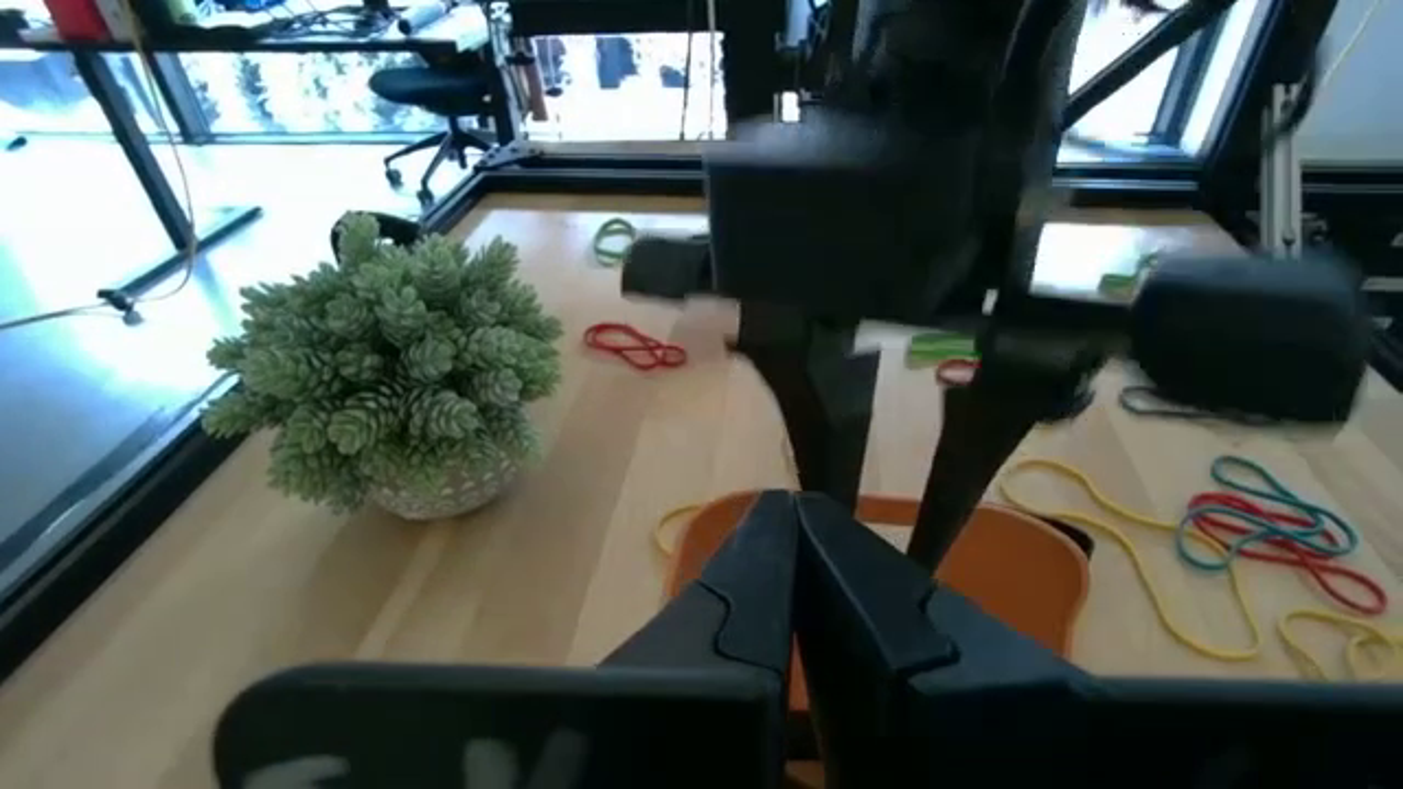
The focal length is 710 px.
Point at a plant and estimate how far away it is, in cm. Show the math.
Pixel: (391, 358)
Endpoints: (358, 506), (404, 249)
Apparent size = √((404 − 358)² + (506 − 249)²) = 261 px
Physical size ≈ 11.9 cm
Depth = focal length × physical size ÷ apparent size = 710 × 11.9 ÷ 261 = 32.4 cm
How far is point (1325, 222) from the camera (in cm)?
65.0
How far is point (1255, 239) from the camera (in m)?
0.61
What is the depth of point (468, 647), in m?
0.31
